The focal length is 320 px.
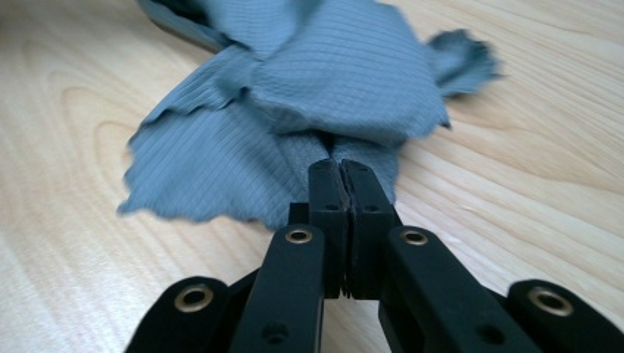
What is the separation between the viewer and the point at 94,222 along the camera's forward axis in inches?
4.37

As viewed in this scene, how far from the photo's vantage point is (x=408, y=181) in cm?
12.4

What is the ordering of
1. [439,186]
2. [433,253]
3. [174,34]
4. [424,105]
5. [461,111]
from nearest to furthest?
[433,253] < [424,105] < [439,186] < [461,111] < [174,34]

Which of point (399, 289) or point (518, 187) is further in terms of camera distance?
point (518, 187)

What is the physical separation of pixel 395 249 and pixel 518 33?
180mm

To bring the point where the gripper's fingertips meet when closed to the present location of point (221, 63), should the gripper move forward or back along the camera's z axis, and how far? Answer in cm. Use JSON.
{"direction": "forward", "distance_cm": 1.9}

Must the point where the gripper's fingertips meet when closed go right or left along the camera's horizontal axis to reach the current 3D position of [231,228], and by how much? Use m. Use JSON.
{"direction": "left", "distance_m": 0.035}

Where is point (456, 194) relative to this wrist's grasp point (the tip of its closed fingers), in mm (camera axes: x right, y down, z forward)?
(47, 1, 9)

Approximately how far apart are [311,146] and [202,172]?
37mm

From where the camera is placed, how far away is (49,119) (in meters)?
0.134

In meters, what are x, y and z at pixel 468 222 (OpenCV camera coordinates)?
(0.057, 0.017, 0.116)

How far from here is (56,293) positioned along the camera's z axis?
98mm

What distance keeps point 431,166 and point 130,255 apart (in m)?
0.115

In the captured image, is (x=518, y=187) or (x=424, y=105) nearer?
(x=424, y=105)

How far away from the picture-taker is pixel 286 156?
0.104 meters

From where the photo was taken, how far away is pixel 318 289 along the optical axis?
55 mm

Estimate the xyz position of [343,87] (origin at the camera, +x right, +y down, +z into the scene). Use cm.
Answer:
(1.0, -2.7, 9.8)

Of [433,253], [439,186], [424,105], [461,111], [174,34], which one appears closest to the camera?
[433,253]

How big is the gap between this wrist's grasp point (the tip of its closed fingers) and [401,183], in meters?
0.028

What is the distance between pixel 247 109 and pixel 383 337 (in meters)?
0.089

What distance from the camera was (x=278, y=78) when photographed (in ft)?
0.329

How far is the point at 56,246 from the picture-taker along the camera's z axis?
10.6cm

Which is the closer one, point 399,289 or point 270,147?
point 399,289

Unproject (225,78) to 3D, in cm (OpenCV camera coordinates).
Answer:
(-3.4, -3.8, 12.6)

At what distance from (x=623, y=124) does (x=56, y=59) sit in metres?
0.268

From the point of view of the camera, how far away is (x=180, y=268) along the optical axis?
0.104 metres

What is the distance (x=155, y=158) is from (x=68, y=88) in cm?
7.3
